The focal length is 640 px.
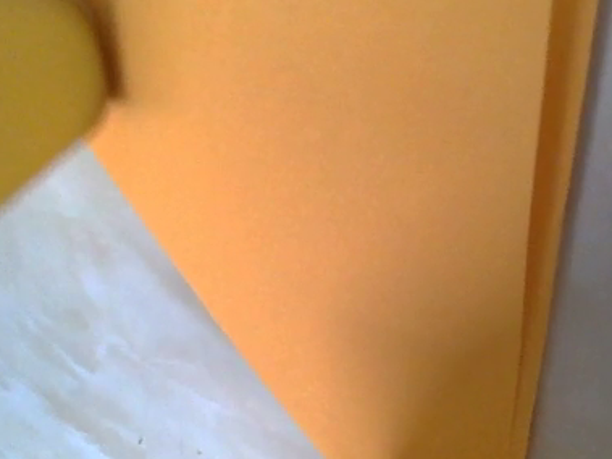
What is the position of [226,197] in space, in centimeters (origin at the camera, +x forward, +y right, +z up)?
(8.4, -1.0, 0.4)

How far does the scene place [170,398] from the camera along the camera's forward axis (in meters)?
0.111

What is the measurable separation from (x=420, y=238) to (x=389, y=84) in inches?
0.64

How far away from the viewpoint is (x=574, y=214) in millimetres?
58

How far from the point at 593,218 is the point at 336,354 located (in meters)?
0.038

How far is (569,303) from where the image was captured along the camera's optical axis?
0.062 m

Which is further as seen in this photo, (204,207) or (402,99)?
(204,207)

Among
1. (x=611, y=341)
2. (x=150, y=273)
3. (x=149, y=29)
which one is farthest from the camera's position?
(x=150, y=273)

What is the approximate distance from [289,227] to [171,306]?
3.1 centimetres

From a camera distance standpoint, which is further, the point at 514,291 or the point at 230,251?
the point at 230,251

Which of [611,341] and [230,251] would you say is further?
[230,251]

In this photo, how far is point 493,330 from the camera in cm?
6.7

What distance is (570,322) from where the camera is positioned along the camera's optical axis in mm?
62

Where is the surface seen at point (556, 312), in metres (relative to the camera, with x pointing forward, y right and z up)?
(0.063, 0.026, -0.009)

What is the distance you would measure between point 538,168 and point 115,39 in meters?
0.055

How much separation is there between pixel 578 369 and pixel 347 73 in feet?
0.129

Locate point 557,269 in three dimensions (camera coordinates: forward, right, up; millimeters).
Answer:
(61, 25, -4)

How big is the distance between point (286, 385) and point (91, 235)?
0.041 metres

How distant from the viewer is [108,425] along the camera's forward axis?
0.128 m

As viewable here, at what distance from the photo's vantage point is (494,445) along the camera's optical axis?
0.072m

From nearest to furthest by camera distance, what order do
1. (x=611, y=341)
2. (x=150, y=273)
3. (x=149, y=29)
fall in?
(x=611, y=341) < (x=149, y=29) < (x=150, y=273)

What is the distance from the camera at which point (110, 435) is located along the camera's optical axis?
129 mm

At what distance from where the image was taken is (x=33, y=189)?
0.366ft
